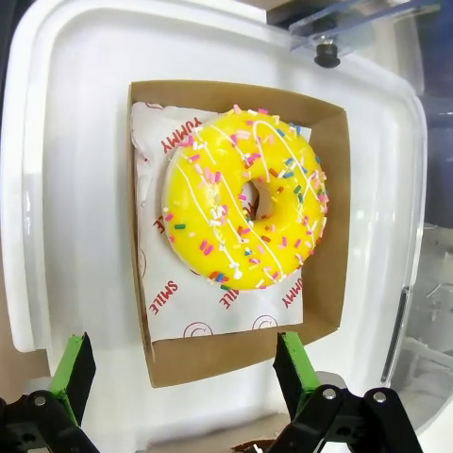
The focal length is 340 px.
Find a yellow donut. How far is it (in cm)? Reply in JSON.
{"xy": [240, 252], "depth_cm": 15.8}
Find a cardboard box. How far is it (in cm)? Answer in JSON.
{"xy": [181, 360], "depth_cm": 17.5}
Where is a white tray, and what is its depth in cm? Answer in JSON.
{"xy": [78, 51], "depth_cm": 13.8}
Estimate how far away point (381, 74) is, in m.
0.21
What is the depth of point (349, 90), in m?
0.22
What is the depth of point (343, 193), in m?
0.19
